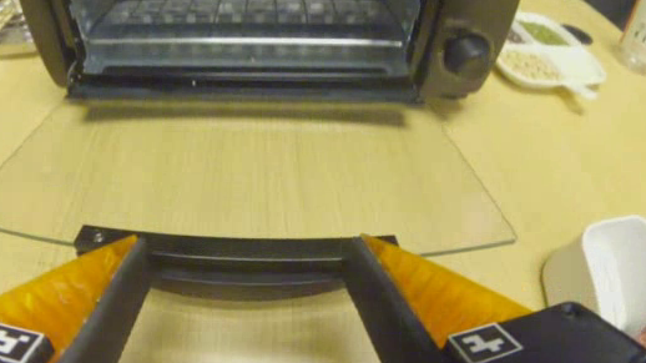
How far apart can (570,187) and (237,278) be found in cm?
26.0

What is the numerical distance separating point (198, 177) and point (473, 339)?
0.688 ft

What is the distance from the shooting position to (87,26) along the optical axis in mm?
243

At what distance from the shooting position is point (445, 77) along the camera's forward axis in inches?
11.13

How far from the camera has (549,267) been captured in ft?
0.742

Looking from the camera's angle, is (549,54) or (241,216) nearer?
(241,216)

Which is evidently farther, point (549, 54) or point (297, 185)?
point (549, 54)

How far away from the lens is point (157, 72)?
10.27 inches

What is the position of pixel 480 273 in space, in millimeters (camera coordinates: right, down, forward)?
(96, 68, 224)

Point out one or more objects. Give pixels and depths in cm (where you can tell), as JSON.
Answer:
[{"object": "glass door", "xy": [242, 176]}, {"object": "small metal rack", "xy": [3, 8], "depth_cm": 31.4}, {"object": "white container", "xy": [610, 270]}, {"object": "dark handle", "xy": [242, 253], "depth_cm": 16.4}, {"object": "white divided dish", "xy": [548, 58], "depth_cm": 36.6}]

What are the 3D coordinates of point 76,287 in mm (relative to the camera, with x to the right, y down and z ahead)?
(-73, 43, 105)

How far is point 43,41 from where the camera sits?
0.214m

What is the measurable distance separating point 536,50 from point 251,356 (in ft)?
1.353

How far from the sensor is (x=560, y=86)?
0.369 m

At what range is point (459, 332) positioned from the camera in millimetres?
96

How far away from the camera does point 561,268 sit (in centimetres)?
22.3

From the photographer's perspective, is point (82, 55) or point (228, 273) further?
point (82, 55)

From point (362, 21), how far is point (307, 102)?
0.092 metres
